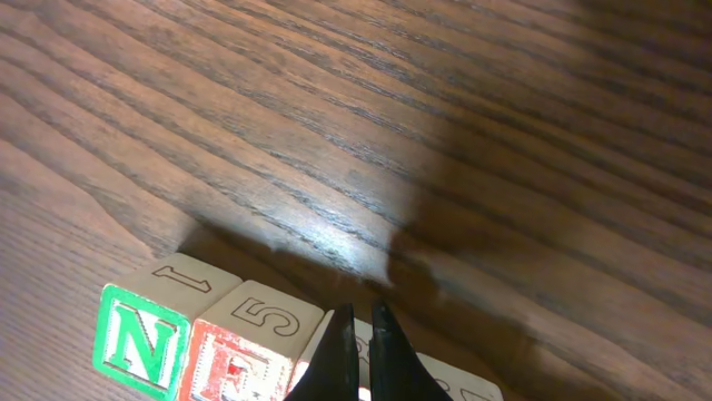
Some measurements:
<question>Tell me the gap between the fingertips and the block at column 157, row 299.
[1] 6 cm [2] 12 cm [3] 27 cm</question>
<answer>1</answer>
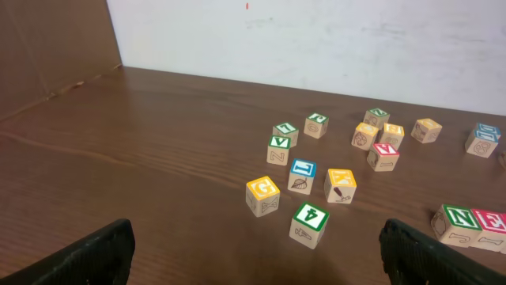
<question>Tell me the gap between the fingertips and the block at column 310, row 218.
[1] 170 cm [2] 18 cm [3] 38 cm [4] 81 cm</question>
<answer>2</answer>
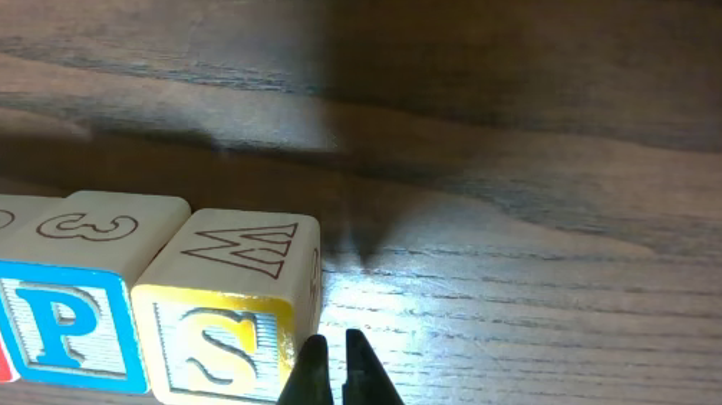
<question>Tell me the gap between the fingertips and the block at column 228, row 292.
[1] 3 cm [2] 6 cm</question>
<answer>1</answer>
